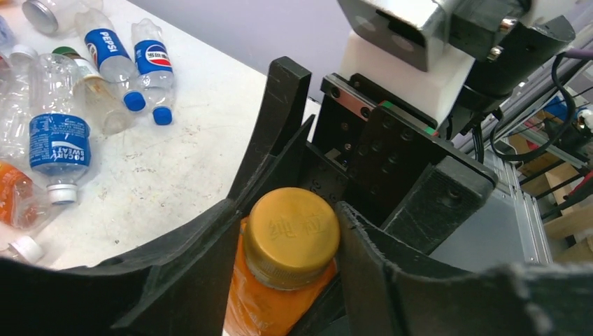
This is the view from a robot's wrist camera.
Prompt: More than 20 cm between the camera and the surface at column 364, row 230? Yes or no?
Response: no

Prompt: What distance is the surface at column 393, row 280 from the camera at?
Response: 6.1 cm

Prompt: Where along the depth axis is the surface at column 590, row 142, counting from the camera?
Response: 108.2 cm

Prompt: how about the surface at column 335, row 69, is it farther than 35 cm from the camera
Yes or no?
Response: yes

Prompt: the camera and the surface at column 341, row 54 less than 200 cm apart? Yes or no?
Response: yes

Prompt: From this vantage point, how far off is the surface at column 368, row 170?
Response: 15.8 cm

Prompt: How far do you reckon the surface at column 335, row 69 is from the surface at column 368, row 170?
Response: 60.0 cm

